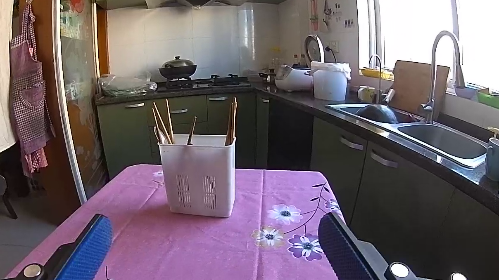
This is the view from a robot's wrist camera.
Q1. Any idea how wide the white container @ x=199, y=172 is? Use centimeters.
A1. Approx. 13.8 cm.

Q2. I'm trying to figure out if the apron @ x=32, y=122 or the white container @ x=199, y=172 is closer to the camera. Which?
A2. The white container.

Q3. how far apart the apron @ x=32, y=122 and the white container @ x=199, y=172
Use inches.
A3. Approx. 49.1 in.

